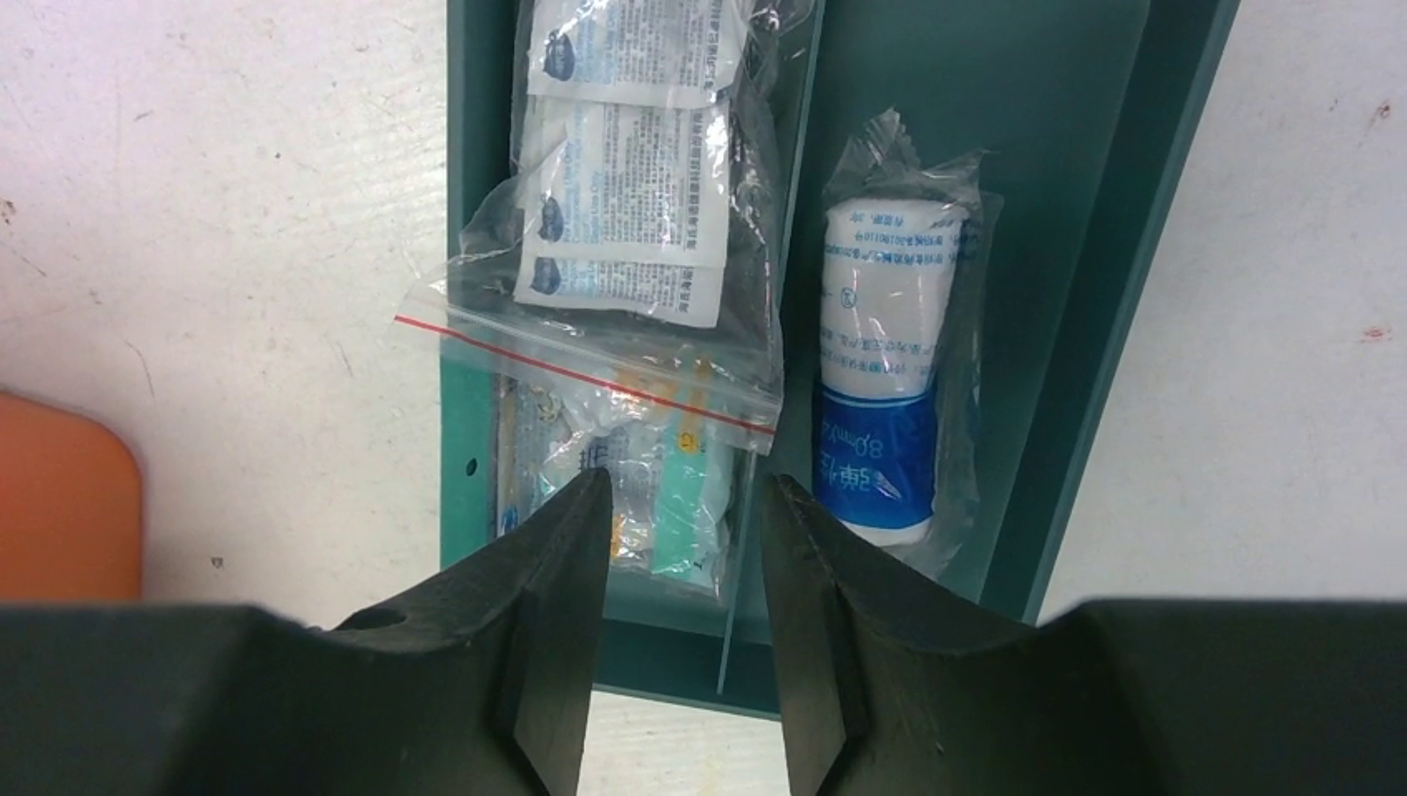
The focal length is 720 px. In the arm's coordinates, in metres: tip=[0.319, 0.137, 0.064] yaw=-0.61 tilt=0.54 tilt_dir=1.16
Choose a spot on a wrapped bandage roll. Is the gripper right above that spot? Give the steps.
Wrapped bandage roll: pixel (880, 382)
Where the gripper would land: (711, 394)
Error right in the picture ≈ 0.042 m
Error up in the picture ≈ 0.016 m
Picture right, in the arm's axes = (cos(yaw), sin(yaw)) = (cos(-0.61), sin(-0.61)) = (0.820, -0.573)
Picture up, in the arm's axes = (-sin(yaw), cos(yaw)) = (0.573, 0.820)
Move = error right × picture right + error up × picture up = 0.042 × (0.820, -0.573) + 0.016 × (0.573, 0.820) = (0.044, -0.011) m
Goal = tip + move = (0.319, 0.137) + (0.044, -0.011) = (0.363, 0.126) m
Length of the move = √(0.044² + (-0.011)²) = 0.045 m
Lined up (within 0.02 m)? 0.045 ≥ 0.02, so no
